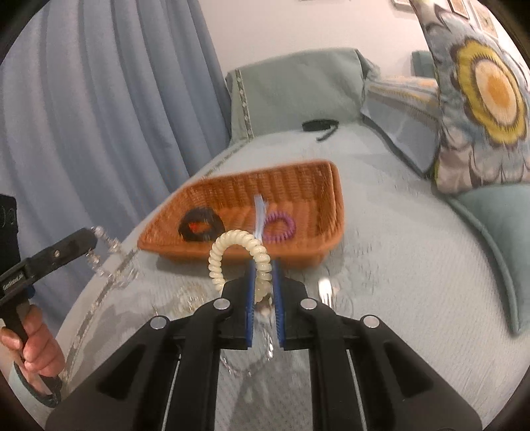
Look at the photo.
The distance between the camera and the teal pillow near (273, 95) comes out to 98.9 cm.
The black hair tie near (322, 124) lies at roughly 88.7 cm from the camera.
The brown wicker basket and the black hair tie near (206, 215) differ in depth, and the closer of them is the black hair tie.
